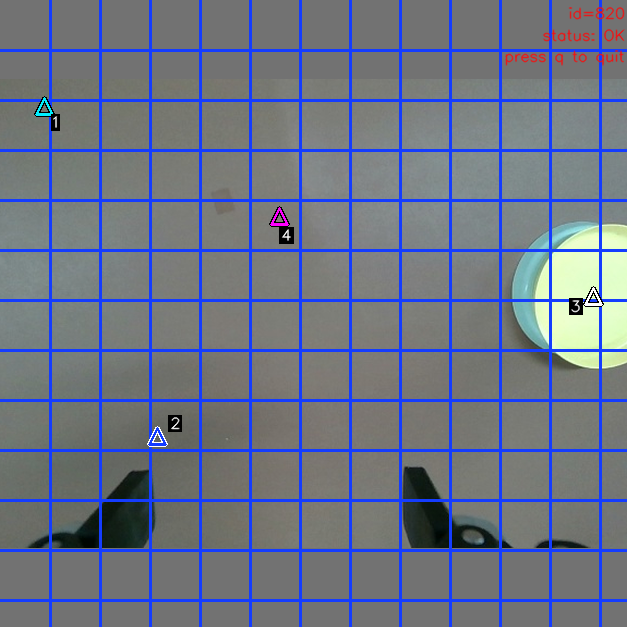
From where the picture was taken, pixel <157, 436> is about 572 millimetres away.
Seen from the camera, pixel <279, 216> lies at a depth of 545 millimetres.
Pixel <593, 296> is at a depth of 561 millimetres.
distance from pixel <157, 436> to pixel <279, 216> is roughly 340 millimetres
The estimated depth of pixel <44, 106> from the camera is 517 millimetres.
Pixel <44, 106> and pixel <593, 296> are 745 millimetres apart.
